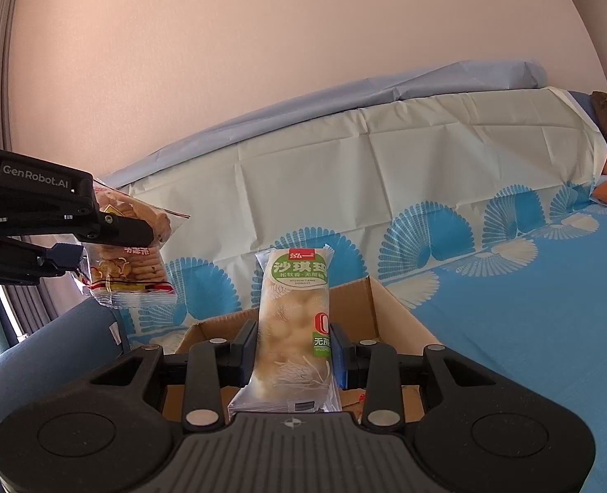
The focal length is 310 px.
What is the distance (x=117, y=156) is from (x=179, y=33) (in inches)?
17.92

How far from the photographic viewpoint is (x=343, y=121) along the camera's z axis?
0.71 metres

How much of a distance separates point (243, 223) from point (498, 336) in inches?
22.22

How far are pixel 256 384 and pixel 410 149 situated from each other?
2.351ft

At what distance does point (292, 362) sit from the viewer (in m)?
0.12

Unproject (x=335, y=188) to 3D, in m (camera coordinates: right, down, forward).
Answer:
(0.073, -0.135, 0.698)

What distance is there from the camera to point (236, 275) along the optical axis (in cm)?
68.5

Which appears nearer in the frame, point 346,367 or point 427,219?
point 346,367

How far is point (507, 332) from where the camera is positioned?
0.38m

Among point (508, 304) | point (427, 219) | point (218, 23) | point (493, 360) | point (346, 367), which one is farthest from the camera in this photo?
point (218, 23)

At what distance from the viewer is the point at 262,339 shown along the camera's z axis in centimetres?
13.0

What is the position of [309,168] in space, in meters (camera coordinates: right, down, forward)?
(0.014, -0.182, 0.700)

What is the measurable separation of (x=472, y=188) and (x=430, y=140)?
0.542 ft

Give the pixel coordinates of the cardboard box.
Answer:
[384, 310]

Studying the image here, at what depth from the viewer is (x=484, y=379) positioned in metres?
0.07

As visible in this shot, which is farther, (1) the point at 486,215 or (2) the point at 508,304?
(1) the point at 486,215

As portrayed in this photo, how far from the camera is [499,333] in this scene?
1.245 feet

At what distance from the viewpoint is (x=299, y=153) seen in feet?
2.30
